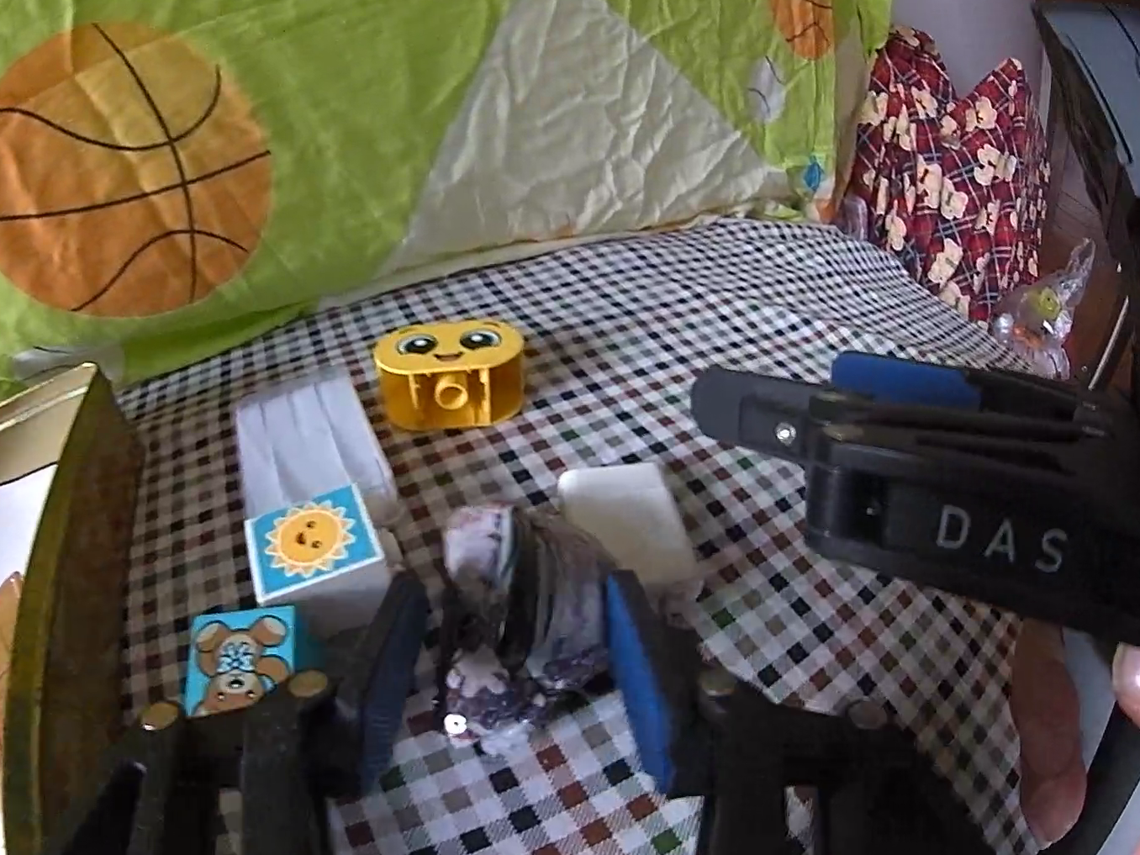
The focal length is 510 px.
Making a two-panel strip of the white plug adapter and the blue bear-picture block at (242,658) arranged as they are in the photo, which panel goes on the left, the blue bear-picture block at (242,658) or the white plug adapter? Answer in JSON. -> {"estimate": "the blue bear-picture block"}
To avoid crossing, the arm entering from the image's left edge should take which object, the white plug adapter or the blue bear-picture block at (242,658)? Answer in JSON. -> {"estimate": "the blue bear-picture block"}
